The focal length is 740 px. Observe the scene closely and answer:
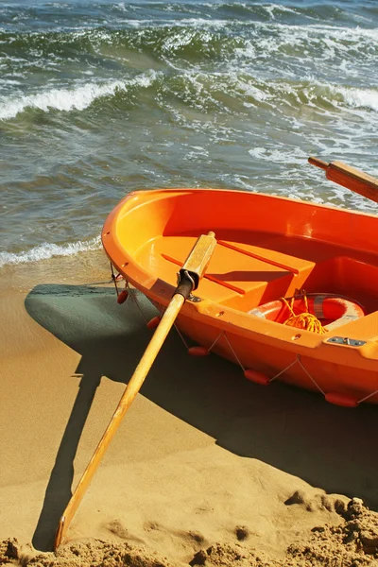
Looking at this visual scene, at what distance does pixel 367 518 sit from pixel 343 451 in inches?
27.1

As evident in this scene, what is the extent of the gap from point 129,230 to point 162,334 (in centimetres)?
183

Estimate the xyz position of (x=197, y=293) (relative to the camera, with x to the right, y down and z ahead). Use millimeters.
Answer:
(60, 66, 4906)

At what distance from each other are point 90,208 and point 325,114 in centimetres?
544

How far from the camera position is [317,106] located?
38.5 ft

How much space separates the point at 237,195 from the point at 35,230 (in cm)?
209

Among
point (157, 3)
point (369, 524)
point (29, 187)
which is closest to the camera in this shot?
point (369, 524)

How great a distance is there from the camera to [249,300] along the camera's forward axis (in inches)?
197

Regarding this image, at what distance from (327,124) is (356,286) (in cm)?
619

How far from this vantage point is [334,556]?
10.1 feet

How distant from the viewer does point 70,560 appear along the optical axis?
9.92ft

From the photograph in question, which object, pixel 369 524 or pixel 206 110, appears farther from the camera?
pixel 206 110

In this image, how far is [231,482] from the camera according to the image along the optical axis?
3701 mm

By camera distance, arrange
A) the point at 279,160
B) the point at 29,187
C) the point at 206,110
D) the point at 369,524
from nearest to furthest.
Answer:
the point at 369,524, the point at 29,187, the point at 279,160, the point at 206,110

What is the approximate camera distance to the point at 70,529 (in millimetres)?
3273

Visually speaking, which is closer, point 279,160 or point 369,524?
point 369,524

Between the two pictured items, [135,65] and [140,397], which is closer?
[140,397]

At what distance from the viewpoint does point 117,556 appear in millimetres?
3021

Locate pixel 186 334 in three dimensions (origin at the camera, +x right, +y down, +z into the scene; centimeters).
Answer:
(-2, 33, 482)

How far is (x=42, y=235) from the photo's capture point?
6.71 meters

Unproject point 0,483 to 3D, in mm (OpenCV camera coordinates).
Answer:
(-936, 992, 3652)

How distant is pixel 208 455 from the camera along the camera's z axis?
3924 millimetres

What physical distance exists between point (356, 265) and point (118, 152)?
4515 mm
